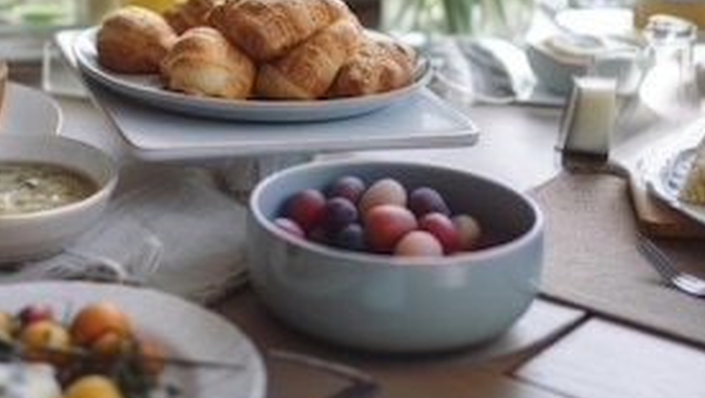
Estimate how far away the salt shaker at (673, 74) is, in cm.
155.4
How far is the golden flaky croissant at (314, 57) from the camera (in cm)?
128.9
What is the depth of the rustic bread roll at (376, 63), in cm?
130.8
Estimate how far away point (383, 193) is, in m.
1.12
